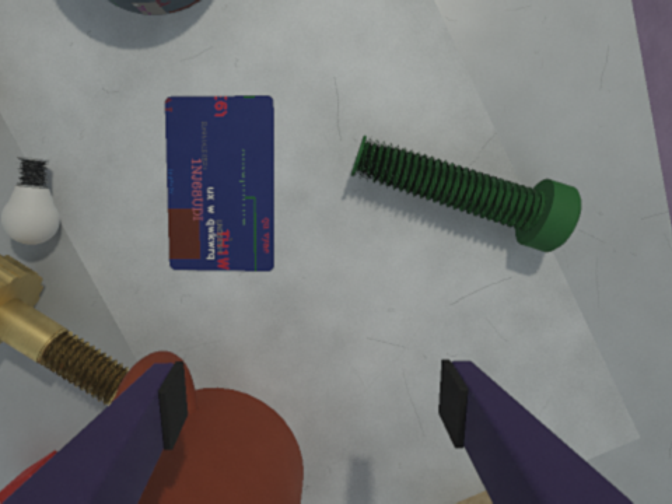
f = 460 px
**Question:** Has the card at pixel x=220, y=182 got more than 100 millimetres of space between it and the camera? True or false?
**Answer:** True.

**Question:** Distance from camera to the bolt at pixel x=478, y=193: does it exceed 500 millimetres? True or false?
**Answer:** False.

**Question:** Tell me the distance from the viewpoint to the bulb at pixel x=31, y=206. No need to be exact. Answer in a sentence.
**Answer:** In camera coordinates, the bulb at pixel x=31, y=206 has a depth of 206 millimetres.

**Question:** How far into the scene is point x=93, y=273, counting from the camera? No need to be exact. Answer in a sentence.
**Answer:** The estimated depth of point x=93, y=273 from the camera is 230 millimetres.

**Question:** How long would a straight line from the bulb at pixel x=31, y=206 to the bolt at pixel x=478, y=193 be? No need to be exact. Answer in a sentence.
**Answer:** The vector from the bulb at pixel x=31, y=206 to the bolt at pixel x=478, y=193 has a length of 203 millimetres.

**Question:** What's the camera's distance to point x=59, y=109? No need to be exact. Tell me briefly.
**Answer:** Along the camera's viewing axis, point x=59, y=109 is 221 millimetres out.

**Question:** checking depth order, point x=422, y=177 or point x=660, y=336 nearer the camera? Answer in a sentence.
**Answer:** Between point x=422, y=177 and point x=660, y=336, the one that comes first in depth is point x=422, y=177.

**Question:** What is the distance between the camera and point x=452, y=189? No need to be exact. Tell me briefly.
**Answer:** The camera's distance to point x=452, y=189 comes out to 205 millimetres.

